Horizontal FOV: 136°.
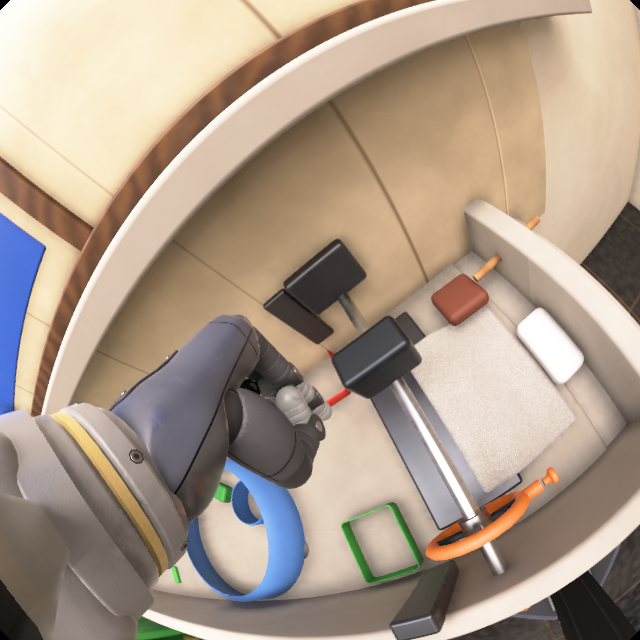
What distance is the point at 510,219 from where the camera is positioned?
1.148 ft

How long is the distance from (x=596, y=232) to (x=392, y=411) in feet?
5.00

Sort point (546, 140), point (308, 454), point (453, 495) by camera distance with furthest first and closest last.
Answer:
point (546, 140)
point (453, 495)
point (308, 454)

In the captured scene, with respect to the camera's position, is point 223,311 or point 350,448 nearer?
point 223,311

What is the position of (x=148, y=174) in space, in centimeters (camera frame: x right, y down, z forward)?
(-18.0, -15.3, 21.3)

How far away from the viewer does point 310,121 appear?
24.6 cm

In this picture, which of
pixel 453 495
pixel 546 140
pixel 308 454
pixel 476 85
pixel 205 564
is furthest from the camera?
pixel 205 564

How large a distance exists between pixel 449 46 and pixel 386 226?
306 mm

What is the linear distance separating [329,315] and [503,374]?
0.32 m

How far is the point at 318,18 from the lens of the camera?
0.488 ft

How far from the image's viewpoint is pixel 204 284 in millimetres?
348

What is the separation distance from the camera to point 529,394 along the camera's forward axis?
12.48 inches

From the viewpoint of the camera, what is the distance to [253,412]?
0.09 metres

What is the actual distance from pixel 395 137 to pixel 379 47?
0.499 feet

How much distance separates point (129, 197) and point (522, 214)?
742 mm

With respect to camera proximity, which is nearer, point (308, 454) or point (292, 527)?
point (308, 454)

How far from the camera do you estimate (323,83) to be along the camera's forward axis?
6.35 inches

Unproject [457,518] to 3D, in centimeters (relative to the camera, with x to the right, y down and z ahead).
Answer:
(20.6, 29.8, 28.8)

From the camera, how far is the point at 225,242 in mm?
318

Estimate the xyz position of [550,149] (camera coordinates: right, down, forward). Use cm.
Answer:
(57.9, -42.8, 39.7)

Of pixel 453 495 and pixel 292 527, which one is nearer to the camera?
pixel 453 495

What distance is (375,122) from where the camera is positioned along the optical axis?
266mm

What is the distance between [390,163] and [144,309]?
40.4 centimetres
